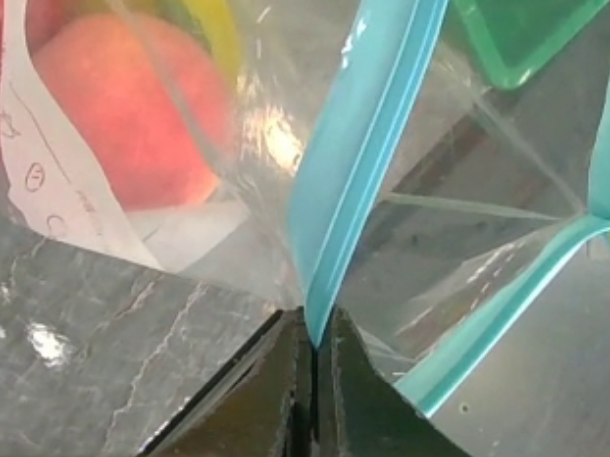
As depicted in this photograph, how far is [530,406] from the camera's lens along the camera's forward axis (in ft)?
1.799

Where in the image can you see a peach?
(126, 112)

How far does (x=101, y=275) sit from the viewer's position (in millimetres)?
361

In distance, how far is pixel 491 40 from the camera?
37.7 cm

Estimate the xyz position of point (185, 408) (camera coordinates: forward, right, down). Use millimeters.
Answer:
(402, -62, 94)

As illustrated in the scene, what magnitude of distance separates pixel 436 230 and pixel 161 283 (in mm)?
161

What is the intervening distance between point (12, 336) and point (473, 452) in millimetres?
326

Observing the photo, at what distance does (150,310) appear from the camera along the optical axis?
0.379m

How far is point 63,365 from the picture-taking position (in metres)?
0.364

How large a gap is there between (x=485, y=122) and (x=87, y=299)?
236mm

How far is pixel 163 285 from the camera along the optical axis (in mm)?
377

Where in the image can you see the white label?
(50, 157)

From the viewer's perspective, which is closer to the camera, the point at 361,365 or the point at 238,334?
the point at 361,365

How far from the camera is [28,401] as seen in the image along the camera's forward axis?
1.181ft

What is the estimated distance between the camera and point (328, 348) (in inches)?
4.83

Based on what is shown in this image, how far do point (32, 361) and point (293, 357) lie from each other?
0.890 ft

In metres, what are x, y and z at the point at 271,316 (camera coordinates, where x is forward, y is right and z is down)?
(0.414, -0.018, 0.047)
